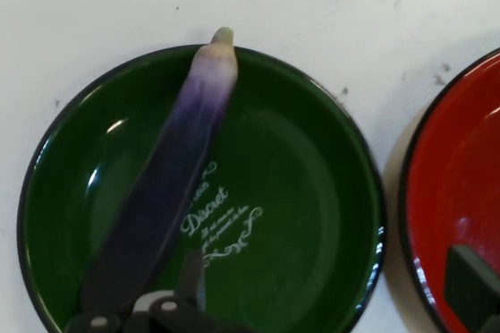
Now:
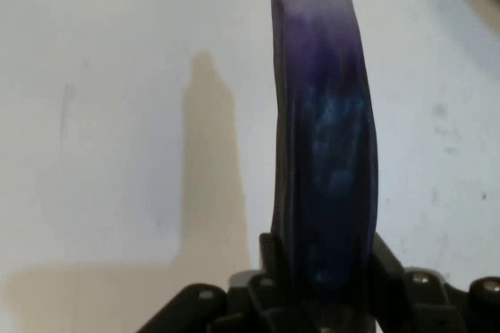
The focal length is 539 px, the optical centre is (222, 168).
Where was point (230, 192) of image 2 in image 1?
out of view
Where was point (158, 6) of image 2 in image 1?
out of view
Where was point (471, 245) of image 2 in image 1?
out of view
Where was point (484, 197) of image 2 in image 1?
out of view
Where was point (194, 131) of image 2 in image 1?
out of view
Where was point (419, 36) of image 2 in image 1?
out of view
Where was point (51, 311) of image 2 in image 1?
out of view
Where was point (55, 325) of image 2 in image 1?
out of view
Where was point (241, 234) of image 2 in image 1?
out of view
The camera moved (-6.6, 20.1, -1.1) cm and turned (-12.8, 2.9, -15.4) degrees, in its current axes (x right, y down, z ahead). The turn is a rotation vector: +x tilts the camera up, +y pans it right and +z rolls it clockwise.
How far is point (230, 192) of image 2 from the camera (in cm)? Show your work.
Same point in image 1: out of view, so can't triangulate
Estimated depth ≈ 34.4 cm
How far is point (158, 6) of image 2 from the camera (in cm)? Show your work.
Same point in image 1: out of view, so can't triangulate
Estimated depth ≈ 35.6 cm
